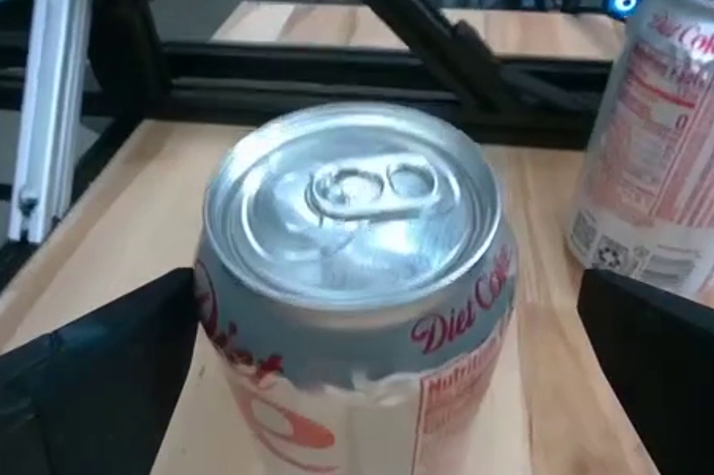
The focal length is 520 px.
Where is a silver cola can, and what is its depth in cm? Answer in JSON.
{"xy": [355, 265], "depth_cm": 8.4}
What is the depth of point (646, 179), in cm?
18.0
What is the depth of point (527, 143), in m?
0.297
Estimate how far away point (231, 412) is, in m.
0.191
